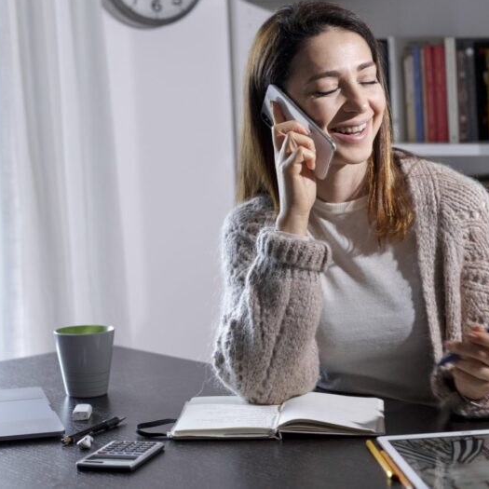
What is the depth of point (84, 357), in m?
1.48
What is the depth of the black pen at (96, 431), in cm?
131.0
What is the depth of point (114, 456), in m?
1.19
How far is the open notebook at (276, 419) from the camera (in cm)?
129.3
